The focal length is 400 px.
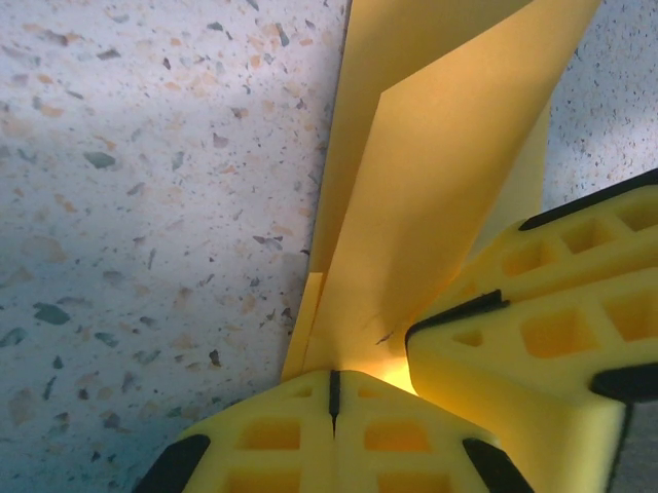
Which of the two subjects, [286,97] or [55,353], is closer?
[55,353]

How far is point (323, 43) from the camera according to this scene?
90 millimetres

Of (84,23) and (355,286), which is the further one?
(355,286)

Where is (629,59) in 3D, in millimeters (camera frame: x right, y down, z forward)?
(139, -87, 184)

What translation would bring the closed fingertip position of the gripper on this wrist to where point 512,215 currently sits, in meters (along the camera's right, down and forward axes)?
(0.059, -0.044, 0.038)

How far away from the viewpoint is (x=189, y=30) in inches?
2.91

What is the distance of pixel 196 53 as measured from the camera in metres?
0.075

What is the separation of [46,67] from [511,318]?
88mm

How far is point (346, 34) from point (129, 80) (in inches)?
1.95

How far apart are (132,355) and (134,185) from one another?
3.0 centimetres

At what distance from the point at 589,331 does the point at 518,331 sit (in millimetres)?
10

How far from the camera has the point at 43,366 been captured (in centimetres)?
6.4

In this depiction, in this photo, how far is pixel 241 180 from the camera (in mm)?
81

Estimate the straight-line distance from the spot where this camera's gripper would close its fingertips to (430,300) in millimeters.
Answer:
31

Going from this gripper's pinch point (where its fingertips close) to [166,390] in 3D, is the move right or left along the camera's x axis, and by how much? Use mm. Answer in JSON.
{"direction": "left", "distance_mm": 32}

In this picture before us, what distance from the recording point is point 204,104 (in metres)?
0.076

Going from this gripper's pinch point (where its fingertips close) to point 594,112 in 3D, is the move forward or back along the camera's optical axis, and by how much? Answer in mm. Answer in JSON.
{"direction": "forward", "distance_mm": 74}

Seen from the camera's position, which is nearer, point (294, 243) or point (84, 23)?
point (84, 23)

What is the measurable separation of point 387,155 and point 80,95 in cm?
5.4

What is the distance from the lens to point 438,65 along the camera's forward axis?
7.4 centimetres

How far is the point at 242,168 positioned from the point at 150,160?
17 mm

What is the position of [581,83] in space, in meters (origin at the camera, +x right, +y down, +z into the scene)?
(0.102, -0.065, 0.160)

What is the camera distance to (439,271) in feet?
0.303

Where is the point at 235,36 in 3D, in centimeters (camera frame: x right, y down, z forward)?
(-1.9, -4.2, 7.9)

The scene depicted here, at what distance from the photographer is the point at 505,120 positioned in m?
0.081
